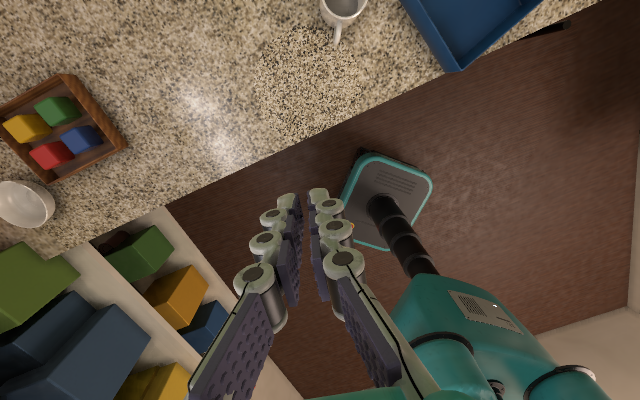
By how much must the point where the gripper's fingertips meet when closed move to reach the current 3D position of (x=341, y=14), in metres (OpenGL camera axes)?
(0.055, 0.412, -0.399)

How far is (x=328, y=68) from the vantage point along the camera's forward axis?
59.3cm

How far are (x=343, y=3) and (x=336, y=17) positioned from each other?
10.2 centimetres

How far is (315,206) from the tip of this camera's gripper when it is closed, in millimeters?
13

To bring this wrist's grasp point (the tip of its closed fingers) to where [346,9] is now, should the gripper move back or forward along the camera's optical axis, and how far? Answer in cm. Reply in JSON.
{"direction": "forward", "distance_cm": 39.6}

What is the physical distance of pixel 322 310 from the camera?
213.1 cm

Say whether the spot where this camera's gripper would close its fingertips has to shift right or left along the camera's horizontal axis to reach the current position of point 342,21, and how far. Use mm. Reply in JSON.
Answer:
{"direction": "right", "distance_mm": 52}

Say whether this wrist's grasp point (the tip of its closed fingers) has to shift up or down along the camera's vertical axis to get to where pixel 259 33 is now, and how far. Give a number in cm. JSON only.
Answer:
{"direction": "up", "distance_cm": 37.9}

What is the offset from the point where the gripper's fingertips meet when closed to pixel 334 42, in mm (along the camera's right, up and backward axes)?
(38, 334, -371)

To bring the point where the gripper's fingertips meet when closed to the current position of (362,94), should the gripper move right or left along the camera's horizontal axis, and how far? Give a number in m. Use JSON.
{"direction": "right", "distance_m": 0.112}

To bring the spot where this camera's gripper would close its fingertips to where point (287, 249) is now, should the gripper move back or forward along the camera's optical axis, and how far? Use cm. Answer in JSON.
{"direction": "back", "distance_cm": 4.4}

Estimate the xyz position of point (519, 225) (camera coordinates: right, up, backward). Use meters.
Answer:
(1.476, -0.189, -1.878)

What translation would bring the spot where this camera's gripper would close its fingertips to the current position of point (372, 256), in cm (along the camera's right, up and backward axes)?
(40.8, -41.9, -178.4)

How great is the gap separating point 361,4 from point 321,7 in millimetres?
80

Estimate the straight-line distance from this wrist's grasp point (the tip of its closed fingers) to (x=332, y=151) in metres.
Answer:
1.488

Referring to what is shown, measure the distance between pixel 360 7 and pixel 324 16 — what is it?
0.074 m

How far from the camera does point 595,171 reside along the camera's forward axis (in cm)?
173.0

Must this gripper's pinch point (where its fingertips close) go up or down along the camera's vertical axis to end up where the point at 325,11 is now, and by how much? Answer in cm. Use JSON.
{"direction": "up", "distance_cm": 37.4}

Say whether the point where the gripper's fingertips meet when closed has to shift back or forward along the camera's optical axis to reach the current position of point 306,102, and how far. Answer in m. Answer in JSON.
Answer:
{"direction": "forward", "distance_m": 0.472}

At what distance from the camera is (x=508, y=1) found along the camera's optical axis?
552 millimetres
